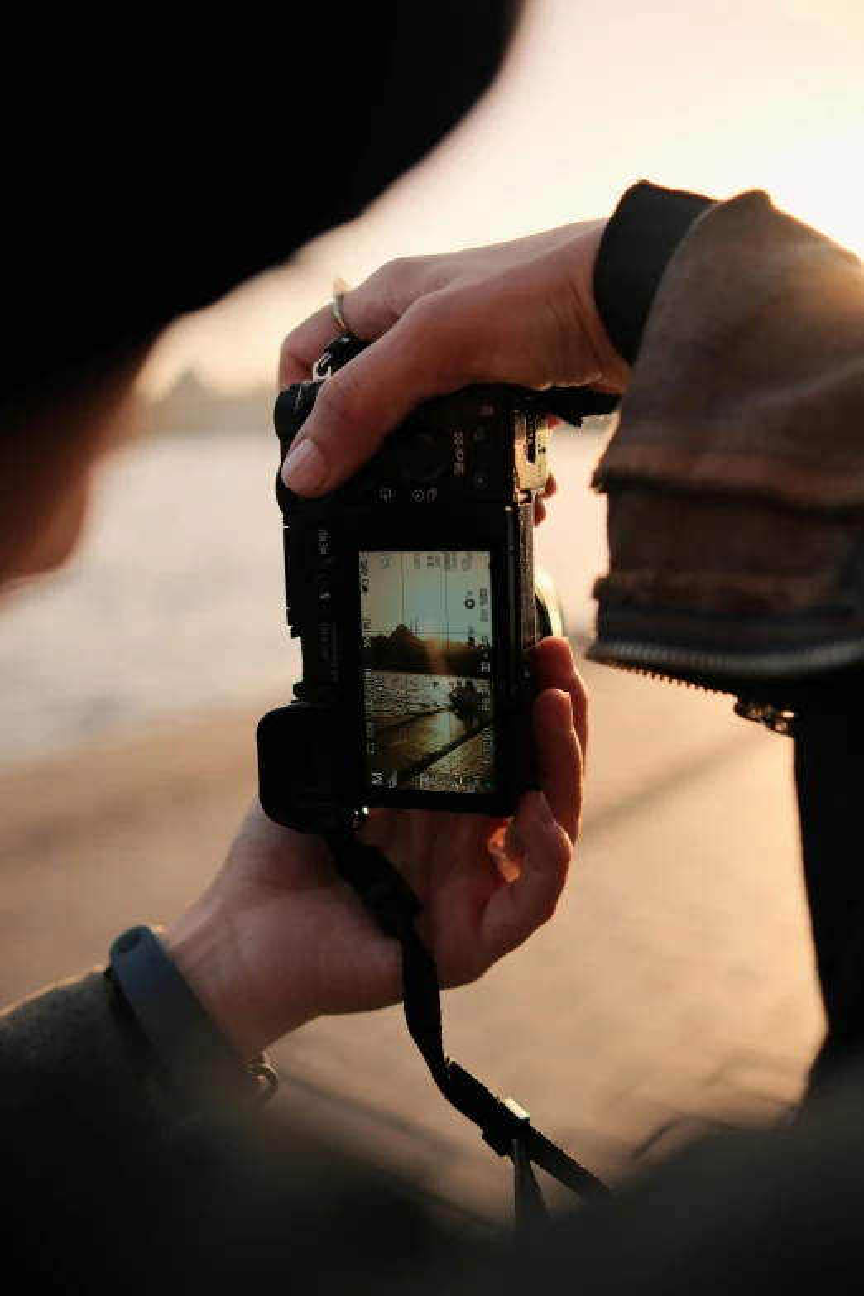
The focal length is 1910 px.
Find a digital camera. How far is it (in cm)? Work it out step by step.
Location: (411, 614)
Edge pixels: (378, 803), (457, 393)
Span in the image = √((457 − 378)² + (803 − 393)²) = 418 px
Actual span ≈ 11.8 cm
Depth = focal length × actual span / span in the image = 1910 × 11.8 / 418 = 53.9 cm
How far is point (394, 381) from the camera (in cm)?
50.4
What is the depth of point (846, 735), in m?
0.399
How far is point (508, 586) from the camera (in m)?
0.525
